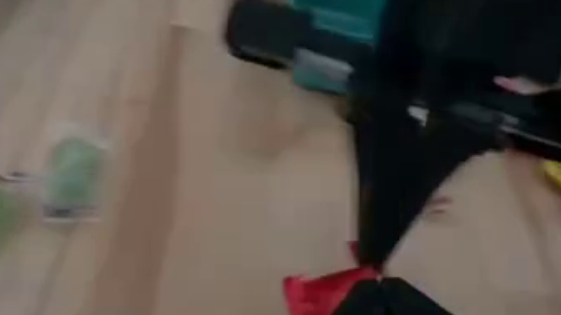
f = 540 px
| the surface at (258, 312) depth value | 27.4 cm |
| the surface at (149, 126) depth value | 36.4 cm |
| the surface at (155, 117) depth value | 37.1 cm |
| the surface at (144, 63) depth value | 41.5 cm |
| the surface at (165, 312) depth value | 26.4 cm |
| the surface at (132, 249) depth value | 28.8 cm |
